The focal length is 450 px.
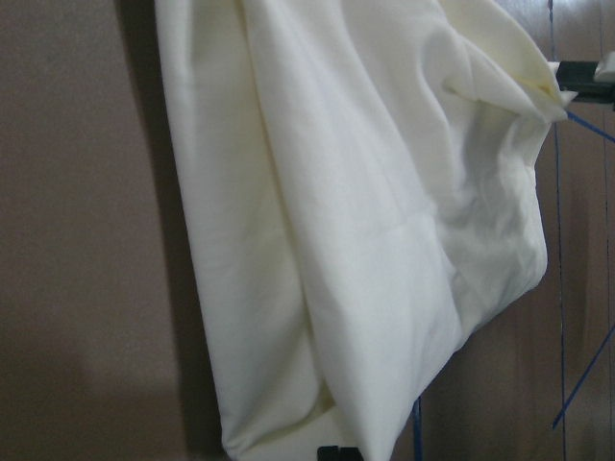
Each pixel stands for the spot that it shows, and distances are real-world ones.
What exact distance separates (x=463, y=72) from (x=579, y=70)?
112mm

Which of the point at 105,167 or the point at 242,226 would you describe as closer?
the point at 105,167

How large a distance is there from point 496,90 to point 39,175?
264mm

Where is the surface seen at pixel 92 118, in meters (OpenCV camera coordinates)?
(-0.063, -0.034, 0.132)

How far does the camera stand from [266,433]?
172 millimetres

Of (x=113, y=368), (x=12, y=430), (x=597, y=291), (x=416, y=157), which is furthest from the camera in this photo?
(x=597, y=291)

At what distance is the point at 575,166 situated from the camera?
64.7 centimetres

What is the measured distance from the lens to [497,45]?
287mm

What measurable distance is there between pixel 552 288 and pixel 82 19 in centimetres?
56.0

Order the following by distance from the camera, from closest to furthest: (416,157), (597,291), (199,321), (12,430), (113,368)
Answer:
(12,430), (113,368), (199,321), (416,157), (597,291)

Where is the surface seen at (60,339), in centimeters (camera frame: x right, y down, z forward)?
(-6.9, 3.0, 12.4)

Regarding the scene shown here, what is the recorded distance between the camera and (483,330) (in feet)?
1.203

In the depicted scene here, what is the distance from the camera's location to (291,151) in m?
0.158

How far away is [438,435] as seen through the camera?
0.303 meters

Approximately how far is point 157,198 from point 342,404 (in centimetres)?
9.7

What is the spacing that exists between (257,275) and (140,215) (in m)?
0.048

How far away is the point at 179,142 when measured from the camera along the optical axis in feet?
0.495

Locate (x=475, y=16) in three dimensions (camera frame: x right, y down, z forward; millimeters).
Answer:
(103, -133, 274)

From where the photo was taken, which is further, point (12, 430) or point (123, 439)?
point (123, 439)

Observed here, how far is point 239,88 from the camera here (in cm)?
16.5

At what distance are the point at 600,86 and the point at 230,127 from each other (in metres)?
0.285

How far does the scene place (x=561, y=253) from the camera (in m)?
0.578
